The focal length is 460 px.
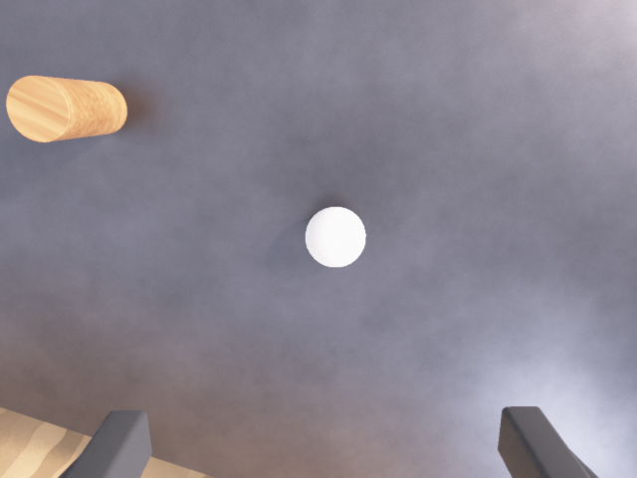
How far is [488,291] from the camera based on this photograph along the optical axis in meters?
0.336

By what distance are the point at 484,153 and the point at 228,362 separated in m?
0.242

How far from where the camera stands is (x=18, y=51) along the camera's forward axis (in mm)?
301

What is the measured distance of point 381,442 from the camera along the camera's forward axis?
375 mm

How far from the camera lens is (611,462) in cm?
37.4

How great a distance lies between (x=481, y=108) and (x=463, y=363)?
0.615 ft

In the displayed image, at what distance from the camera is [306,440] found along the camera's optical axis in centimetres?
37.7

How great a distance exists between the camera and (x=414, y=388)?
361 mm

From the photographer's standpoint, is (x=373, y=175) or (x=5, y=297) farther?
(x=5, y=297)

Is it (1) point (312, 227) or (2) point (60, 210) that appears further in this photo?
(2) point (60, 210)

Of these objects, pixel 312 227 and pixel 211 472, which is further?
pixel 211 472

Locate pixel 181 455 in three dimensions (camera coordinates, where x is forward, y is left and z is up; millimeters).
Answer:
(385, 114, -180)

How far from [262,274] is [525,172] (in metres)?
0.195

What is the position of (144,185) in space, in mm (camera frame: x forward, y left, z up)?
(323, 121, 37)

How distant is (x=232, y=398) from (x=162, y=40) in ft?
0.871

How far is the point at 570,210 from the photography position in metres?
0.318

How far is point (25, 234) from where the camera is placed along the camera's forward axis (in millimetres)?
336
